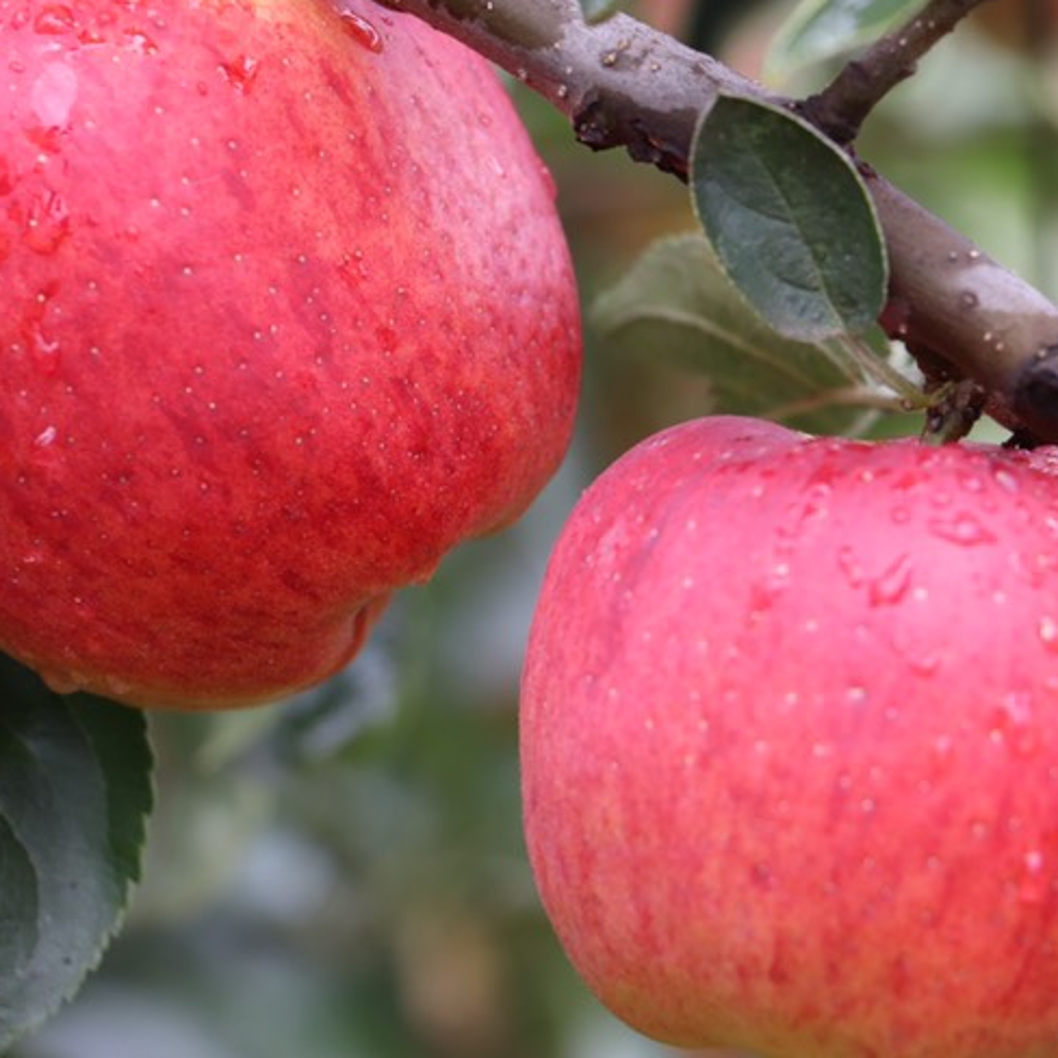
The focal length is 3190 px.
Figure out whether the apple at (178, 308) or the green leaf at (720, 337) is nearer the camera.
apple
